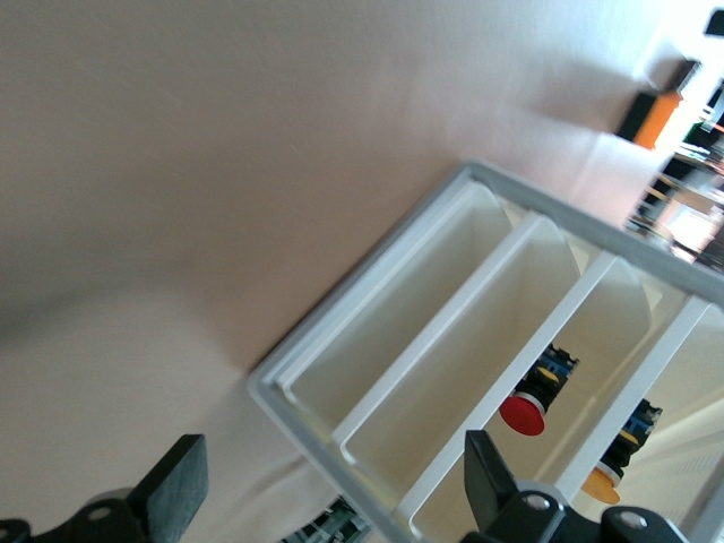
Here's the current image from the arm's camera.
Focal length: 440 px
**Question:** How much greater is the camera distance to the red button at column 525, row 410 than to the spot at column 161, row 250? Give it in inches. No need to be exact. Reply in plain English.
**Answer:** Around 5 inches, I think.

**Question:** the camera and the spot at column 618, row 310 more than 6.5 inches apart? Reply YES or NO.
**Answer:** YES

